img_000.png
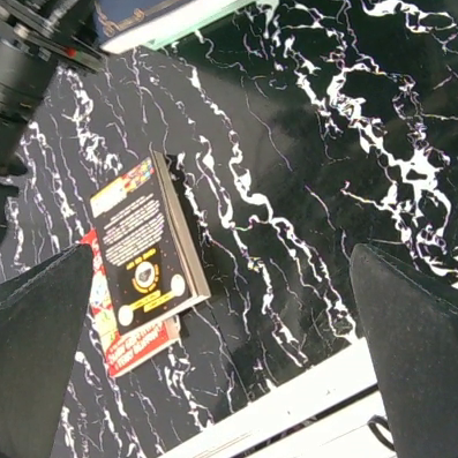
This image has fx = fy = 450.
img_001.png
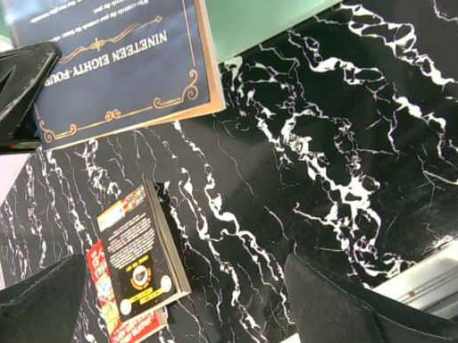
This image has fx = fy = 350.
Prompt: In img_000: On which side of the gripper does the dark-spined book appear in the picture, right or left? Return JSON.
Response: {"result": "left"}

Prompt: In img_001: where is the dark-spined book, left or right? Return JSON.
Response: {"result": "left"}

